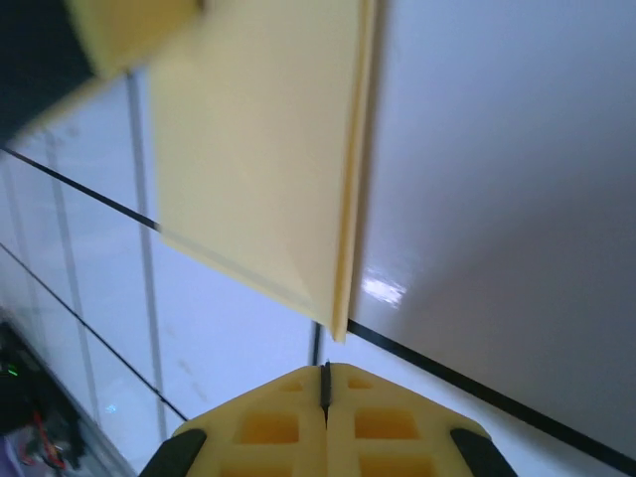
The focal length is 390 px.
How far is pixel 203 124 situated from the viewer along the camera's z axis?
130 millimetres

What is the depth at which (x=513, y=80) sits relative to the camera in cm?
7.1

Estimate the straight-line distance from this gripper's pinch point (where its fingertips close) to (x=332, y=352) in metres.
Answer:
0.026

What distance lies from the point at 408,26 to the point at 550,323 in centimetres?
6.7

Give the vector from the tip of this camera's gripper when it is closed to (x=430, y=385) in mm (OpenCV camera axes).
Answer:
(27, 2, 6)

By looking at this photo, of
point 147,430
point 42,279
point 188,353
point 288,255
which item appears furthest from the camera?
point 42,279

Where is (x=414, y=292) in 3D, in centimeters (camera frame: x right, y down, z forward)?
(2.4, 1.2, 9.5)

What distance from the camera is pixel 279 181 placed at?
0.114 metres

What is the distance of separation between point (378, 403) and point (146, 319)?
0.526ft

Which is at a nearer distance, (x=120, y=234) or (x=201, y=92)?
(x=201, y=92)

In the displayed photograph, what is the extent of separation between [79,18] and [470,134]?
9.0 centimetres

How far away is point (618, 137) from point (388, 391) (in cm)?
5.9

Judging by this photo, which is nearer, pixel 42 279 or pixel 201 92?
pixel 201 92

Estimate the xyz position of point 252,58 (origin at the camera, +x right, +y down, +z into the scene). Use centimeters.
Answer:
(-1.8, -5.2, 10.9)

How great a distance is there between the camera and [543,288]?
77 millimetres

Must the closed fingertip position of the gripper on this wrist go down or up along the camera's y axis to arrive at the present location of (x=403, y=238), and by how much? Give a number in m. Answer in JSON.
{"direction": "up", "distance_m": 0.036}

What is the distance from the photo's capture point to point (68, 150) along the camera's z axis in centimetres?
20.8

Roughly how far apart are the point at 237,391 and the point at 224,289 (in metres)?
0.045

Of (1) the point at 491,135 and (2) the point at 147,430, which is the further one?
(2) the point at 147,430

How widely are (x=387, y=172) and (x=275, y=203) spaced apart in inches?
1.54

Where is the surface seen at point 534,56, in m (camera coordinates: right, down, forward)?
(0.038, -0.033, 0.068)

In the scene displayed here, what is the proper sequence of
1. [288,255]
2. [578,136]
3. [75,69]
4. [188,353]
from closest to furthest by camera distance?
[578,136] → [75,69] → [288,255] → [188,353]

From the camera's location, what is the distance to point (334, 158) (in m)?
0.100

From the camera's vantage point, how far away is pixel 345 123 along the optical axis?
0.095 metres

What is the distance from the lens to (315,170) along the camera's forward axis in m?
0.105

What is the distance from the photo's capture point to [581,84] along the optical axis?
6.5cm

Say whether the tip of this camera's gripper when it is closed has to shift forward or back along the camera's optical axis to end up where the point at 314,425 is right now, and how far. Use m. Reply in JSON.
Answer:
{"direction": "back", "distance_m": 0.029}
